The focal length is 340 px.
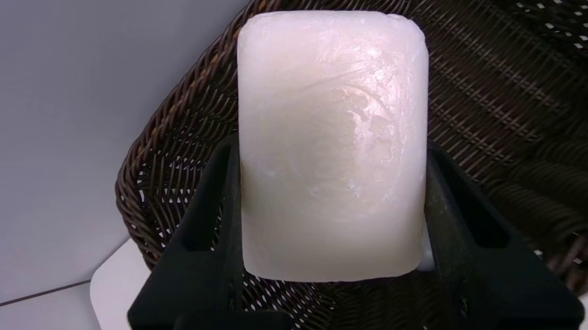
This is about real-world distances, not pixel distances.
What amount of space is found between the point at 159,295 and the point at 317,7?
18.4 cm

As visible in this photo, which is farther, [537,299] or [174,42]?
[174,42]

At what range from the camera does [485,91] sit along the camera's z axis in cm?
21.6

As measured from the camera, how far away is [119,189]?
22.3 centimetres

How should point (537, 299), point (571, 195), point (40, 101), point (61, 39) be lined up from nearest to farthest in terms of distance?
point (537, 299) < point (571, 195) < point (61, 39) < point (40, 101)

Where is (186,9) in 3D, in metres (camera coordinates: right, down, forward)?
(-0.065, -0.094, 0.206)

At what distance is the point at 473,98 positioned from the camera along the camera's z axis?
218 millimetres

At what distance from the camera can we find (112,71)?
0.21 m

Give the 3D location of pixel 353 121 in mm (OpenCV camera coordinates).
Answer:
(19, -14, 108)

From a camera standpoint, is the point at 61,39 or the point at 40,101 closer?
the point at 61,39

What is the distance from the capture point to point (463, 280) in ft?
0.28

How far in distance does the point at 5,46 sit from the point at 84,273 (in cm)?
30.0

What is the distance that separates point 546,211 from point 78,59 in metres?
0.26

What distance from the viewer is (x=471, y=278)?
0.08m

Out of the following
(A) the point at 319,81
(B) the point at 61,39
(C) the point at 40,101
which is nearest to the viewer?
(A) the point at 319,81

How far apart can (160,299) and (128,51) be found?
0.600 feet

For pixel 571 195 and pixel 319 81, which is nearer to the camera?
pixel 319 81

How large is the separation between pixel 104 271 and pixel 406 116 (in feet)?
1.34

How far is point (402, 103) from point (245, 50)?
54 millimetres

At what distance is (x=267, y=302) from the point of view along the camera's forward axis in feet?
0.75

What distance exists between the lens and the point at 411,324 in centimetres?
17.5

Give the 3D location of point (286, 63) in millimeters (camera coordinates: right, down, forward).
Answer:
(-2, -32, 108)

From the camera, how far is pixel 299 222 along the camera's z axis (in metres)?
0.11
